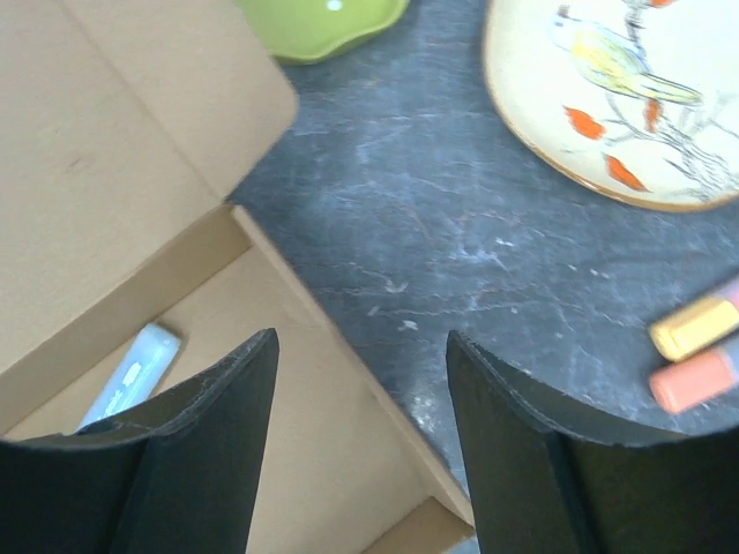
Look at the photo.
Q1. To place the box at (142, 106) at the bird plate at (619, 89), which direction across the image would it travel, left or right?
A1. Right

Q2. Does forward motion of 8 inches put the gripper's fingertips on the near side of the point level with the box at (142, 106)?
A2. No

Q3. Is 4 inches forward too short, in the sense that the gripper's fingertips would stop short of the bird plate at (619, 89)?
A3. Yes

